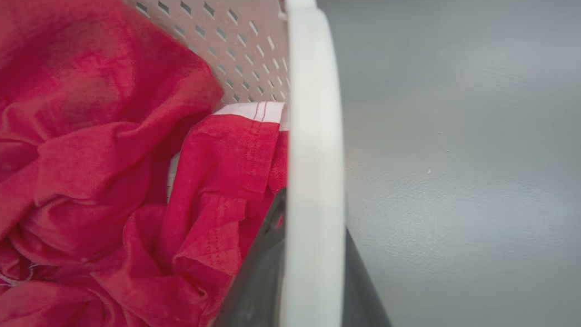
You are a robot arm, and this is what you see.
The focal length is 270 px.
Question: what is distance of the surface at [462, 208] to the camera
Answer: 19.6 cm, roughly.

Question: How far from the camera would you say the surface at [476, 303] is?
Answer: Somewhere near 17.6 cm.

Question: How far from the camera would you say the surface at [409, 205] is?
Answer: 20.4 cm, roughly.

Question: does the camera sit more than 7.4 cm from the surface at [190, 107]
Answer: Yes

